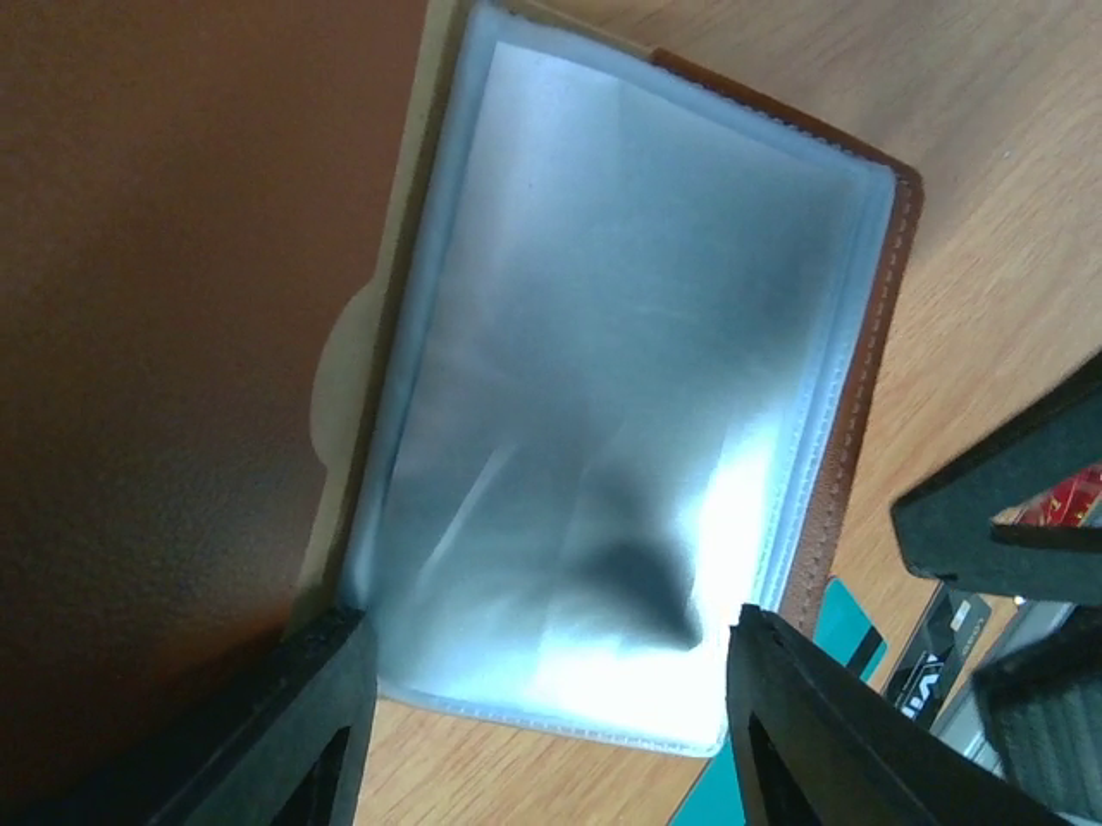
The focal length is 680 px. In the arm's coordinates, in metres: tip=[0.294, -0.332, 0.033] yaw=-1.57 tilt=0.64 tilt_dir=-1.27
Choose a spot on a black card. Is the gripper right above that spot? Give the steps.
Black card: at (927, 670)
Going straight down, the gripper lands at: (527, 626)
Gap right in the picture ≈ 0.178 m
Gap up in the picture ≈ -0.092 m
Picture right, in the arm's axes = (cos(yaw), sin(yaw)) = (cos(-1.57), sin(-1.57)) = (0.001, -1.000)
Picture up, in the arm's axes = (-sin(yaw), cos(yaw)) = (1.000, 0.001)
Move = gap right × picture right + gap up × picture up = 0.178 × (0.001, -1.000) + (-0.092) × (1.000, 0.001) = (-0.092, -0.178) m
Goal = tip + move = (0.294, -0.332) + (-0.092, -0.178) = (0.202, -0.510) m
Distance to move = √((-0.092)² + (-0.178)²) = 0.200 m
Lined up (within 0.02 m)? 0.200 ≥ 0.02, so no
